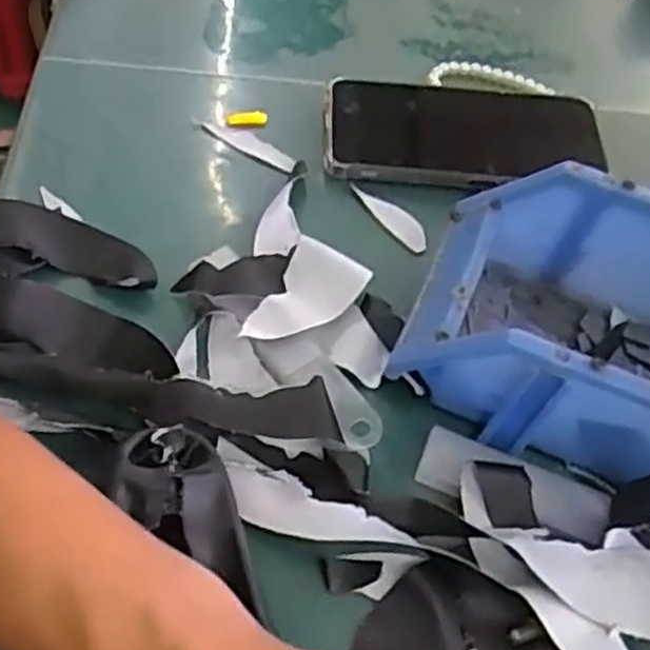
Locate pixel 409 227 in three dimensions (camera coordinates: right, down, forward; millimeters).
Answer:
(46, -55, 454)

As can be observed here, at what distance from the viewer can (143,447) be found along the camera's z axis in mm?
311

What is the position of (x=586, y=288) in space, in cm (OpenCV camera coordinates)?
(13.6, -2.0, 44.3)

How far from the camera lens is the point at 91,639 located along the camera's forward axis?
0.207 metres

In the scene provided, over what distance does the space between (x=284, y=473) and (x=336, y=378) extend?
63mm

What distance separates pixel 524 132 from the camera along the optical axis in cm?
49.5

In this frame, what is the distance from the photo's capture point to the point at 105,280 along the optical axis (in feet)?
1.293

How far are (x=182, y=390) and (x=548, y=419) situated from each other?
0.509ft

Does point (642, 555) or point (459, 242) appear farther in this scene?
point (459, 242)

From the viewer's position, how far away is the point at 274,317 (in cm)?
39.1

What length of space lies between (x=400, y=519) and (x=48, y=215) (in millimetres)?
233

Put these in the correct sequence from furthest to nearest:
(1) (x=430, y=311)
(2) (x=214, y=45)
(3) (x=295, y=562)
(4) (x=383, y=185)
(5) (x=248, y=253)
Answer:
1. (2) (x=214, y=45)
2. (4) (x=383, y=185)
3. (5) (x=248, y=253)
4. (1) (x=430, y=311)
5. (3) (x=295, y=562)

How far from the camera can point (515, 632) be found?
1.083ft

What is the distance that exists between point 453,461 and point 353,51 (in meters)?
0.328

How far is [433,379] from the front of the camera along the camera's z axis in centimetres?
37.0

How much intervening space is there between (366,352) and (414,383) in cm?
3.3

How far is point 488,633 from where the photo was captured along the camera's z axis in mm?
330

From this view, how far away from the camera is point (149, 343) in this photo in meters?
0.363

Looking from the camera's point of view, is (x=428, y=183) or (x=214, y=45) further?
(x=214, y=45)

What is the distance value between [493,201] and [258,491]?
193 millimetres

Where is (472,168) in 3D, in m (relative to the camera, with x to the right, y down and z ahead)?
(0.084, -0.092, 0.477)

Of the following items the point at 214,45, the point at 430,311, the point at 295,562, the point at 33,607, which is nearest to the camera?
the point at 33,607
